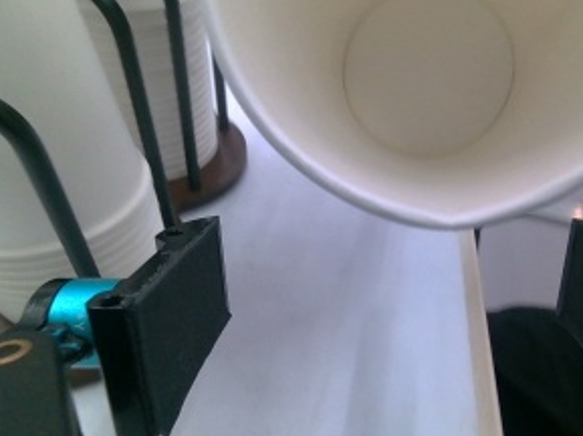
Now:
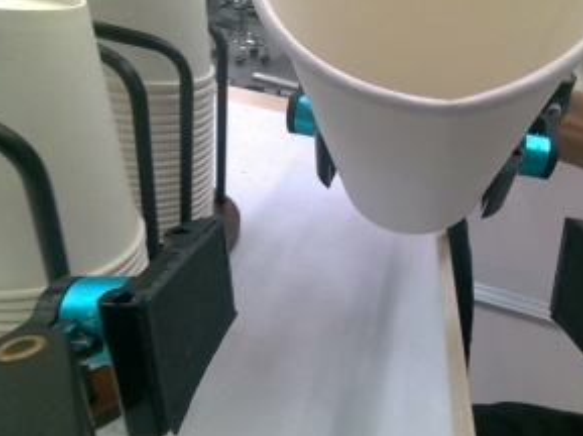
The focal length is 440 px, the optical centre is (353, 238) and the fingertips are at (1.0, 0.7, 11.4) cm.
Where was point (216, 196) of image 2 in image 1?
[219, 123]
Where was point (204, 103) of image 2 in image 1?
[195, 28]
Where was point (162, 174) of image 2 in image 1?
[159, 109]
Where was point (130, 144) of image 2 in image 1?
[120, 80]
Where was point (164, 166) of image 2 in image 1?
[160, 101]
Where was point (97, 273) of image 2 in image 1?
[106, 223]
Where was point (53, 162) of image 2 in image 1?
[42, 112]
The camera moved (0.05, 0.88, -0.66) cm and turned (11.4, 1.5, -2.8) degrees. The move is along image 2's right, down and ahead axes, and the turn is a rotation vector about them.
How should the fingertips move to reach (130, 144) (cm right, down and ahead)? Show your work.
Same point in image 1: (120, 80)
Lens distortion: small
Corrected for the turn = (120, 80) rotated by (-11.4, -1.5, 2.8) degrees = (123, 161)
Parallax in y = 161 - 144 = 17 px
Pixels from centre = 161 - 238 = -77 px
Depth = (focal length × move down - pixels from centre × move ahead) / parallax = (440 × 0.88 - (-77) × (-0.66)) / 17 = (387.2 - 50.82) / 17 = 336.38 / 17 = 19.8 cm
Right of the camera = (x - centre x) × depth / focal length = (130 - 353) × 19.8 / 440 = -10.0 cm
Down from the camera = (y - centre y) × depth / focal length = (144 - 238) × 19.8 / 440 = -4.2 cm
From the fingertips = (right, down, depth) - fingertips = (-10.0, -4.2, 19.8) - (1.0, 0.7, 11.4) = (-11.0, -4.9, 8.4) cm
Is that point where the fingertips would close? no
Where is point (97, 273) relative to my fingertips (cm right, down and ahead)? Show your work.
Same point in image 1: (106, 223)
Lens distortion: small
Corrected for the turn = (106, 223) rotated by (-11.4, -1.5, 2.8) degrees = (87, 299)
Parallax in y = 299 - 273 = 26 px
Pixels from centre = 299 - 238 = 61 px
Depth = (focal length × move down - pixels from centre × move ahead) / parallax = (440 × 0.88 - 61 × (-0.66)) / 26 = (387.2 - (-40.26)) / 26 = 427.46 / 26 = 16.4 cm
Right of the camera = (x - centre x) × depth / focal length = (97 - 353) × 16.4 / 440 = -9.5 cm
Down from the camera = (y - centre y) × depth / focal length = (273 - 238) × 16.4 / 440 = 1.3 cm
From the fingertips = (right, down, depth) - fingertips = (-9.5, 1.3, 16.4) - (1.0, 0.7, 11.4) = (-10.5, 0.6, 5.0) cm
Is that point where the fingertips would close? no
